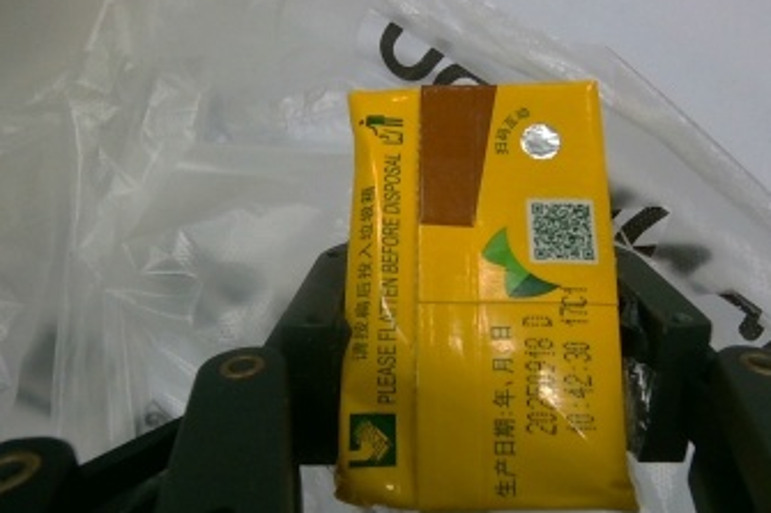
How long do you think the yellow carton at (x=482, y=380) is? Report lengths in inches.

Around 2.6 inches.

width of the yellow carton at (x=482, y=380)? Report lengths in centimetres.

Around 4.2 centimetres.

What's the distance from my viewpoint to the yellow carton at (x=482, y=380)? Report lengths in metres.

Around 0.074 metres.

